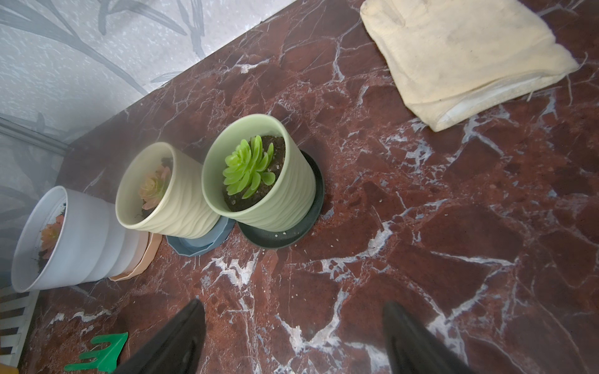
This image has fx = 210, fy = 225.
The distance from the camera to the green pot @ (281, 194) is 0.189 m.
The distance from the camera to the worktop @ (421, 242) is 0.208 m.
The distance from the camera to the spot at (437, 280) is 0.194 m.
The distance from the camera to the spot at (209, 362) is 0.258 m.
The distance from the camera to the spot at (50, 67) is 0.493 m.
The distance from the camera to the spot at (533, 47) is 0.211 m.
